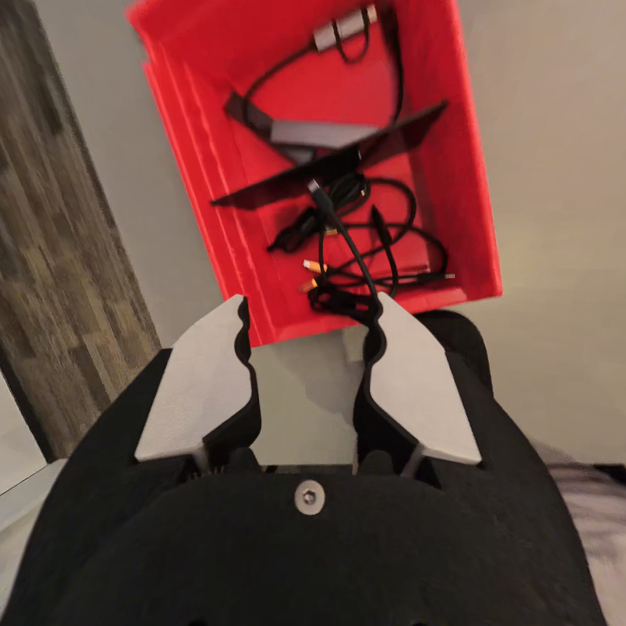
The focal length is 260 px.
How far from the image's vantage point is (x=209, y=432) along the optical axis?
64 mm

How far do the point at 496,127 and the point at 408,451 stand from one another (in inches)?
11.89

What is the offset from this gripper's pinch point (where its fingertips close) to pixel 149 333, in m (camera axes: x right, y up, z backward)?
(-0.867, -0.118, -1.247)

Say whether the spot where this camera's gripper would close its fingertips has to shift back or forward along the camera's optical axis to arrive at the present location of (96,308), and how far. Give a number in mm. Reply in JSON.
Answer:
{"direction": "forward", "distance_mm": 1310}

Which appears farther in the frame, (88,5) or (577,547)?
(88,5)

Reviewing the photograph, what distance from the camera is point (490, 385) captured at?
28.0 cm

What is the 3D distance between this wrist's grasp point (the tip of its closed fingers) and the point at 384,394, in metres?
0.079

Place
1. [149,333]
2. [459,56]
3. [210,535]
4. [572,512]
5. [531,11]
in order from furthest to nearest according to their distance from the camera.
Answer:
[149,333]
[572,512]
[531,11]
[459,56]
[210,535]

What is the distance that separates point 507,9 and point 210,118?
10.77 inches

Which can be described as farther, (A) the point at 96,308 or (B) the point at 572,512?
(A) the point at 96,308

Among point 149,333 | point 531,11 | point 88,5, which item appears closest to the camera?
point 531,11

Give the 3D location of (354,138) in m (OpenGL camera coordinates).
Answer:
(0.038, 0.157, -0.236)

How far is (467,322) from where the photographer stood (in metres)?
0.271

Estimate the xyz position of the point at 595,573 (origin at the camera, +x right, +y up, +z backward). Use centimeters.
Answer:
(24.6, -22.7, -22.9)

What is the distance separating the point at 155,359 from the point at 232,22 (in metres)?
0.298

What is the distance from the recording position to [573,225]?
0.238 meters

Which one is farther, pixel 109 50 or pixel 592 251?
pixel 109 50

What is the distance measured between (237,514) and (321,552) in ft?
0.052

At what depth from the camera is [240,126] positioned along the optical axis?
0.296 metres

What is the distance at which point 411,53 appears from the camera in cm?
21.8

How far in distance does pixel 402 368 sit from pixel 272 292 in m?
0.235

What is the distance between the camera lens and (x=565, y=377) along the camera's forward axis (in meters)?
0.269

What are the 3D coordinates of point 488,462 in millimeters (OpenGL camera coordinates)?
(40, -34, -59)

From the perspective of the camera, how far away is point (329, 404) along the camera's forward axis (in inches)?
13.85

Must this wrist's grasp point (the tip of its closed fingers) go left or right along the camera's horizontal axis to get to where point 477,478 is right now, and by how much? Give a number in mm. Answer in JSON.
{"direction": "right", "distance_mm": 36}

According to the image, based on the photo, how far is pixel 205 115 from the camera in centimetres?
25.6

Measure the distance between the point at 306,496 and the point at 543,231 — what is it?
0.312 meters
